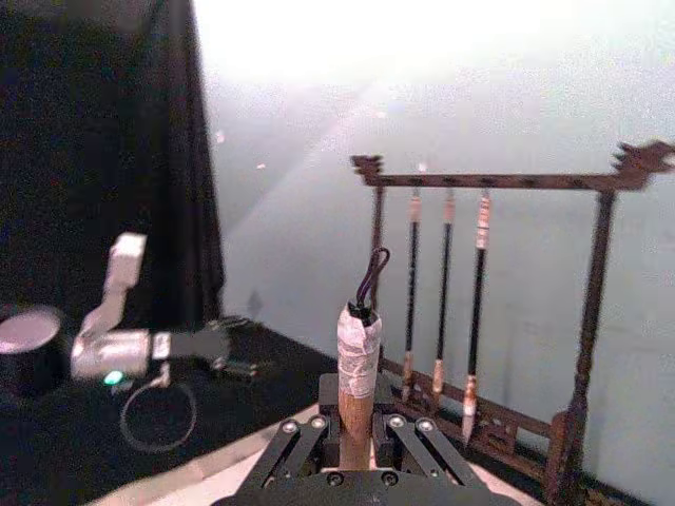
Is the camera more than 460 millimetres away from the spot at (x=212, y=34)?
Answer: yes
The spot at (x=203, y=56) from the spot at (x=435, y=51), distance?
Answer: 727 millimetres
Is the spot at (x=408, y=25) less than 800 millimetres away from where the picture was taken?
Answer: yes
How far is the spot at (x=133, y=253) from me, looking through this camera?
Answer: 416 millimetres
